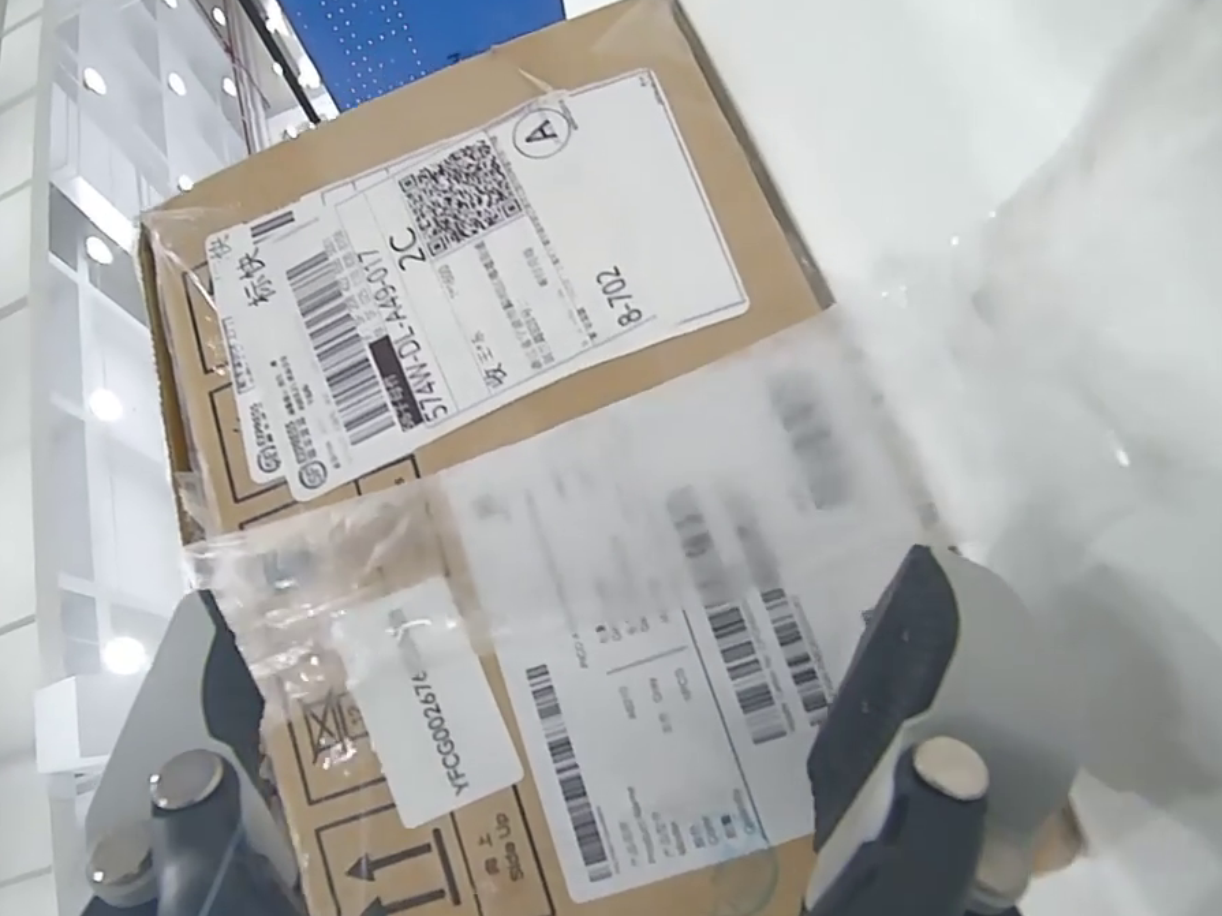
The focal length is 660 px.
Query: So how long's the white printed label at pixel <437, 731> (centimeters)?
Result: I'd guess 4.8 cm.
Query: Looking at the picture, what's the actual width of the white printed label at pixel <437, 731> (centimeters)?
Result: I'd put it at 2.8 cm.
